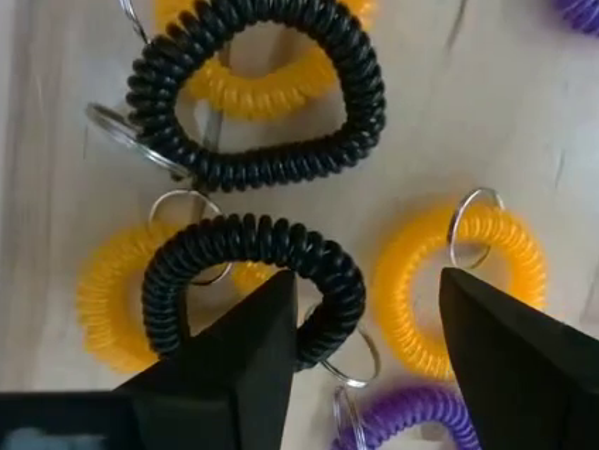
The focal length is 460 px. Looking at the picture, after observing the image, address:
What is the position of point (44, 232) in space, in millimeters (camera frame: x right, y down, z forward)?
(-61, 2, 115)

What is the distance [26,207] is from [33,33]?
0.04m

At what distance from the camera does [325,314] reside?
4.26 inches

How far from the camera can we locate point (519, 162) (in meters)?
0.12

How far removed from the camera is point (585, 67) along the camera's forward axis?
117mm

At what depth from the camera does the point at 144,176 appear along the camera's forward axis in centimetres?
11.3

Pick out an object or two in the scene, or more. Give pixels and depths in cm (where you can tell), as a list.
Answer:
- orange coil (428, 296)
- black coil (245, 266): 11.4 cm

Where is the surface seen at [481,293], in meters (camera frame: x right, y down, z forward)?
(0.036, 0.013, 0.087)

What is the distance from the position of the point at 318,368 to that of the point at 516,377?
71 millimetres

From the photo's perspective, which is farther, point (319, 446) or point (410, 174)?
point (319, 446)

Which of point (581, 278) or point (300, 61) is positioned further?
point (581, 278)

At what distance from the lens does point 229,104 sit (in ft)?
0.34

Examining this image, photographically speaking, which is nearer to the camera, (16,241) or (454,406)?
(16,241)

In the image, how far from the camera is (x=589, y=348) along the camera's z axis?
64 millimetres

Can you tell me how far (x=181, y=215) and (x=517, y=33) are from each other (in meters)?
0.10

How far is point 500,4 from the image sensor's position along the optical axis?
0.11 meters

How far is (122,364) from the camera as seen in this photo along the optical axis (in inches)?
4.76

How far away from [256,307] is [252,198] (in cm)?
4.0
